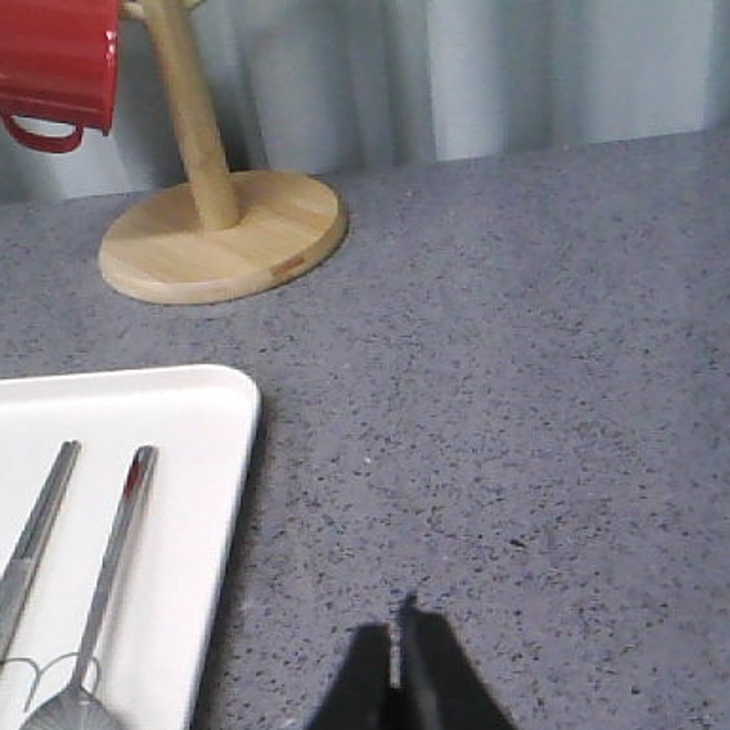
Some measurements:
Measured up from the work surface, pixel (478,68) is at 2.2 in.
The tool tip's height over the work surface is 6.5 in.
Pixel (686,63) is 1.7 in above the work surface.
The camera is 10.4 in above the work surface.
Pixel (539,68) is 1.9 in above the work surface.
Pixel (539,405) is 0.0 in above the work surface.
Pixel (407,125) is 0.8 in above the work surface.
